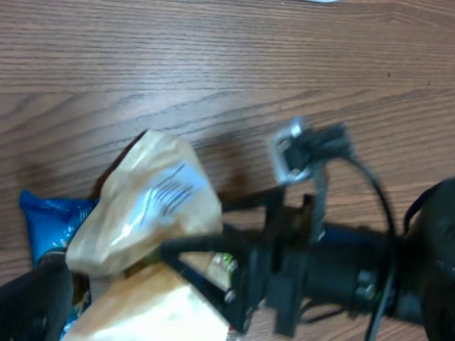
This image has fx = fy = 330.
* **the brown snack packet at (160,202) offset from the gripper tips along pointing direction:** 5.6 in.
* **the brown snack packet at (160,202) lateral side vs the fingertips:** Left.
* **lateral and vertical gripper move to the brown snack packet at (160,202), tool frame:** 2.4 in left, then 2.6 in down.
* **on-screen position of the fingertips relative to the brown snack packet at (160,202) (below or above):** Below.
